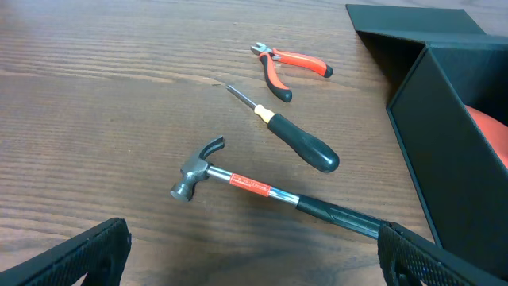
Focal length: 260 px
With y measured downward from the top of the image, whose center has the higher y number, the screwdriver near <316, 153> or the pliers near <271, 55>?
A: the pliers
B: the screwdriver
B
If the screwdriver near <316, 153> were removed, would the number of items to the right of the gripper, from the camera's view, go down?
A: no
B: yes
B
